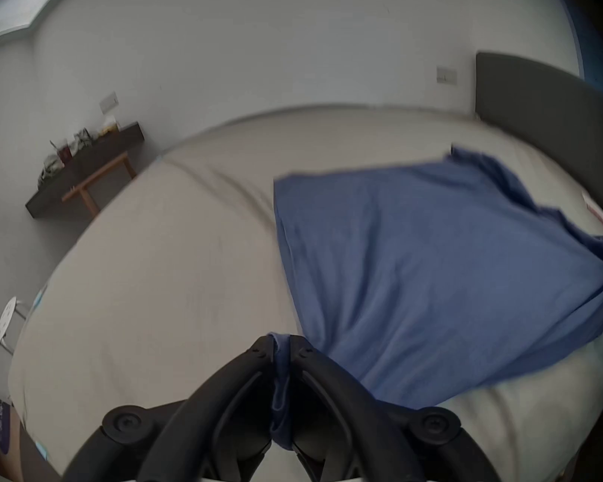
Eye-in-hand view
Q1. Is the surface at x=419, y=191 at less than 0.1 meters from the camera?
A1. no

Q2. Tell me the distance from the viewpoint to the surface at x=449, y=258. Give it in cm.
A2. About 21.1 centimeters.

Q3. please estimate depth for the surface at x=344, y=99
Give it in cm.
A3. Roughly 105.1 centimeters from the viewpoint.

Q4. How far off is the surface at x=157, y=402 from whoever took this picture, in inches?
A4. Close to 5.3 inches.

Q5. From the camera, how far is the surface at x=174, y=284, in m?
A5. 0.250 meters.

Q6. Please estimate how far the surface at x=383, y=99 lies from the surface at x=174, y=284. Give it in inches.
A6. It comes to 54.3 inches.

